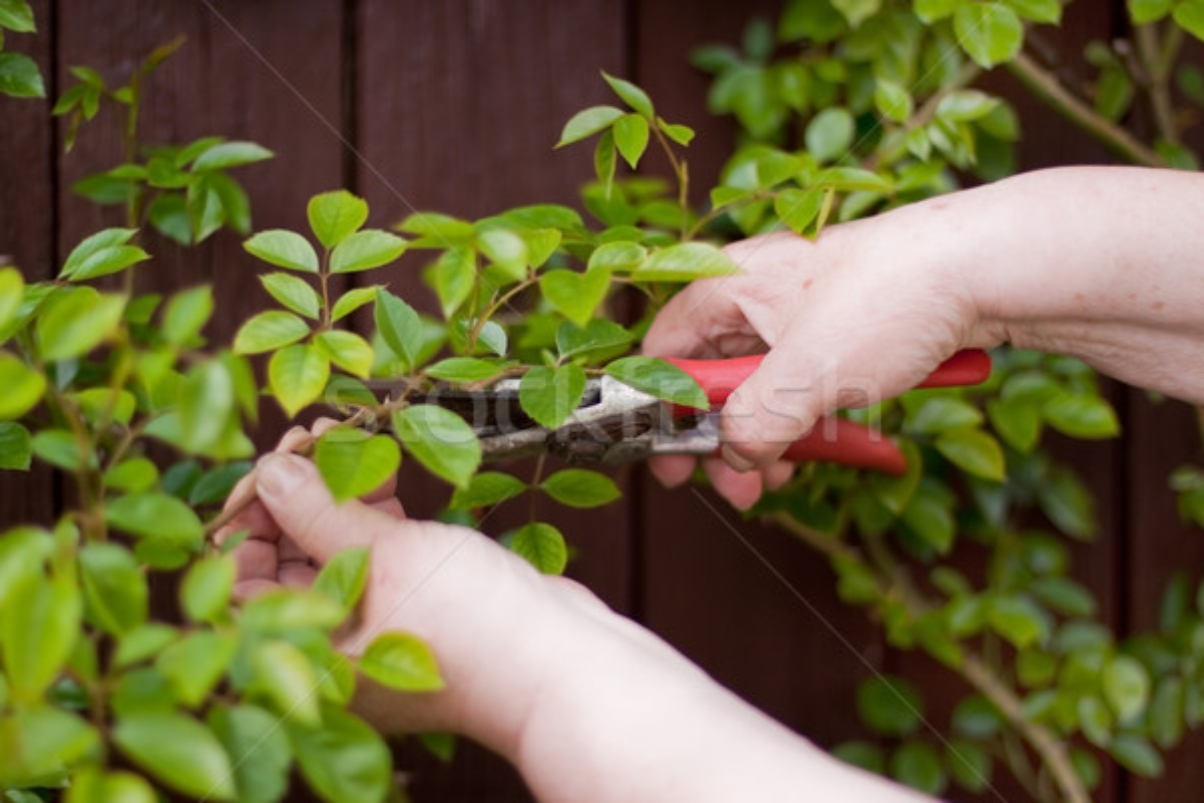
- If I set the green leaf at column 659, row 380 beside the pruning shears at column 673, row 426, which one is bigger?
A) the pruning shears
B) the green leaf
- A)
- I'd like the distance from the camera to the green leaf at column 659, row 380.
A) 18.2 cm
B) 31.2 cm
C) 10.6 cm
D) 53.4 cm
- D)
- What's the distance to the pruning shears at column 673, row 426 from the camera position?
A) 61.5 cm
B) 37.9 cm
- A)
